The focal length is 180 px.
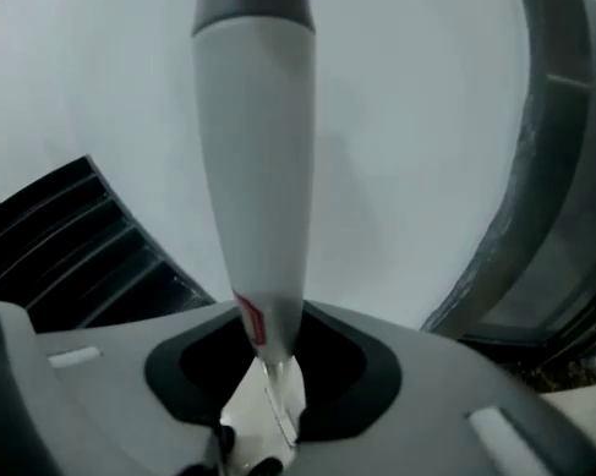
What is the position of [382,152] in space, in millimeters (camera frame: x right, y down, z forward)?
(112, -109, 215)

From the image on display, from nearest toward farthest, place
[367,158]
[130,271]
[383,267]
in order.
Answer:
[367,158] → [383,267] → [130,271]

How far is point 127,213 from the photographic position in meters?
0.75

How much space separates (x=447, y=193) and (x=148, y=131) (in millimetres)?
661

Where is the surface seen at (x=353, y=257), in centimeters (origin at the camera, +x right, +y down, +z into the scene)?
(10.5, 3.9, 35.3)

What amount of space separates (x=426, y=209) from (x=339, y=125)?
0.17m

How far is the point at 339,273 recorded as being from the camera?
39.5 cm

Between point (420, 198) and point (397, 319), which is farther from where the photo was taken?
point (397, 319)

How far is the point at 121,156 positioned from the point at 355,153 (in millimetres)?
816

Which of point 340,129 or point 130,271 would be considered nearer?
point 340,129

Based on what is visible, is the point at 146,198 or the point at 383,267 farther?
the point at 146,198

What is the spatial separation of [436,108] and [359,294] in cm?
37.4

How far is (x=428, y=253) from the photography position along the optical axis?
0.28 m

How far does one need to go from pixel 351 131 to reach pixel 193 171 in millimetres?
360

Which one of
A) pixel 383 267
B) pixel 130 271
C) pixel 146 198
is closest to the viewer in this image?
pixel 383 267

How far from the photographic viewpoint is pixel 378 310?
423mm

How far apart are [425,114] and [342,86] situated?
0.11 meters

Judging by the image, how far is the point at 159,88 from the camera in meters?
0.26

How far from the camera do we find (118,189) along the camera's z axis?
66.9 centimetres

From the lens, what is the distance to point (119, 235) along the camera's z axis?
0.72m

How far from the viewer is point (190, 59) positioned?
0.672 feet

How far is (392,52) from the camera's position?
13.3 cm

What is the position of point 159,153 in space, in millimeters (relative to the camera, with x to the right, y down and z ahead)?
(-376, -221, 389)
